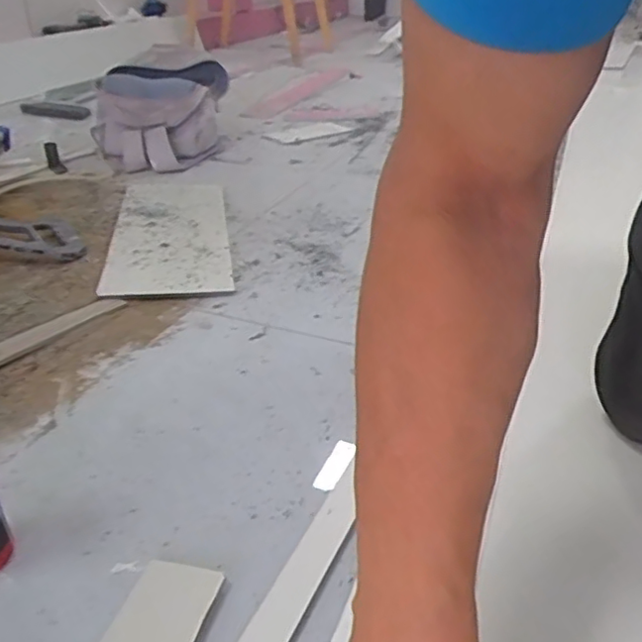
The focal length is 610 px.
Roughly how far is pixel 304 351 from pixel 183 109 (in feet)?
2.894

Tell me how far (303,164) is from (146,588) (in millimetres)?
1286

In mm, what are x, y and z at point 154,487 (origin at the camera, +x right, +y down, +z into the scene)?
(-185, 185, 678)

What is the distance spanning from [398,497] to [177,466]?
51.0cm

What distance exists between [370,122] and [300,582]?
171.6 cm

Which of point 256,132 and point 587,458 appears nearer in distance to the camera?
point 587,458

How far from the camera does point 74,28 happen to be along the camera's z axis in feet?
6.724

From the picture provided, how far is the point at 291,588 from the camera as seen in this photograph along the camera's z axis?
0.569 metres

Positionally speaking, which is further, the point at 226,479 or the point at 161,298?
the point at 161,298

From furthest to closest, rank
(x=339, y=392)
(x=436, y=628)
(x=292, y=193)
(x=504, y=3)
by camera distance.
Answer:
(x=292, y=193) → (x=339, y=392) → (x=436, y=628) → (x=504, y=3)

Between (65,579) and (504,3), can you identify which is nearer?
(504,3)

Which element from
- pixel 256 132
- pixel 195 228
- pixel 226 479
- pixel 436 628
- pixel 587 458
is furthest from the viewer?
pixel 256 132

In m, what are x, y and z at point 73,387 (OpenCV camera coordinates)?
(-0.325, 0.088, 0.803)

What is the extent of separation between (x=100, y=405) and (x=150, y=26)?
222.9cm

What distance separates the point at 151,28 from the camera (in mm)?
2527

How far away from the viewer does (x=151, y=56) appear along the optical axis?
1532 mm

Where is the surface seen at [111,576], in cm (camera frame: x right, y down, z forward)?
(-19.8, 24.1, 57.7)

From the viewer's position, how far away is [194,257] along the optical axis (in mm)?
1126

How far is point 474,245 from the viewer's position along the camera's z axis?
0.251 m

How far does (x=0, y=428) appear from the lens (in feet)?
2.398

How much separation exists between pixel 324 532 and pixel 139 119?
117.1 cm

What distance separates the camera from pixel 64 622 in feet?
1.754

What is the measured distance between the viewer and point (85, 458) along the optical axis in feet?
2.303
